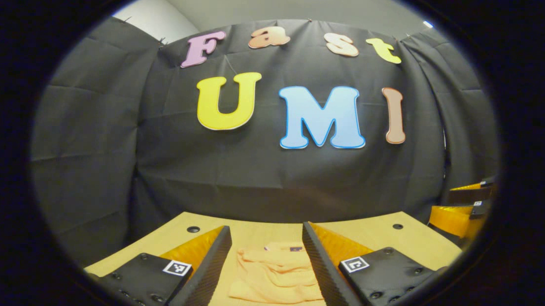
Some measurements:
please estimate depth for the light wooden table near (383, 234) 0.424 m
camera-to-spot at pixel (376, 222) minus camera-to-orange shirt near (274, 276)? 0.251 m
How far from the camera would you say the spot at pixel (256, 239) is? 0.508 m
For this image, determine the depth of the spot at pixel (311, 95). 0.643 m
Along the viewing direction, how far away is the spot at pixel (158, 253)? 0.310 m
need distance the spot at pixel (311, 95) to the light wooden table near (383, 234) 0.736 m
